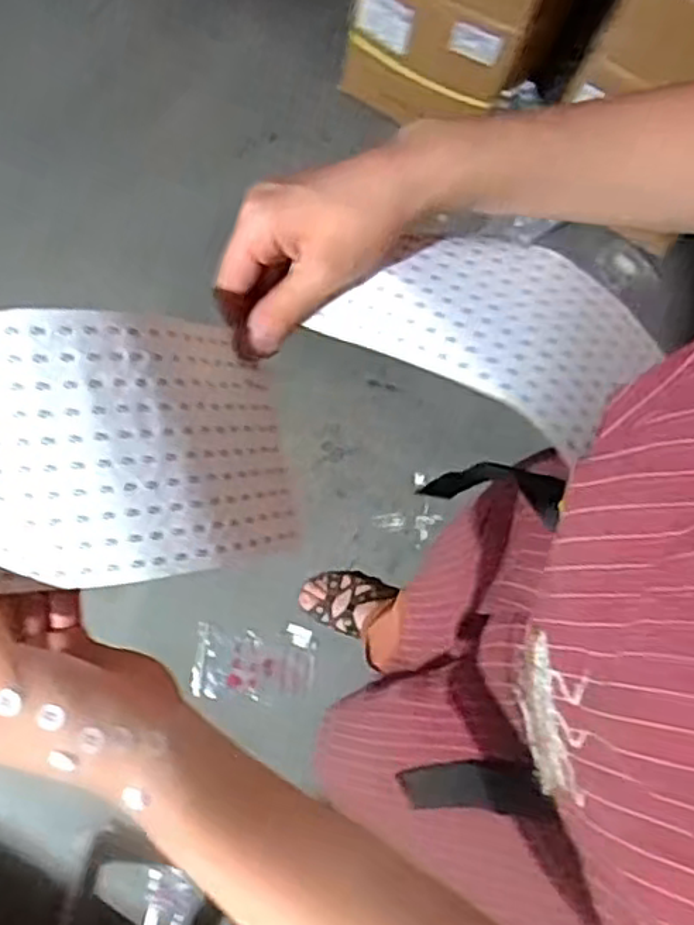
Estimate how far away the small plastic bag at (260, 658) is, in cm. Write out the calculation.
Edge pixels: (192, 665), (315, 666)
Physical span ≈ 20.7 cm
Span in pixels = √((315 − 192)² + (666 − 665)²) = 123 px
Focal length ≈ 800 px
Depth = focal length × physical span ÷ span in pixels = 800 × 20.7 ÷ 123 = 134.6 cm
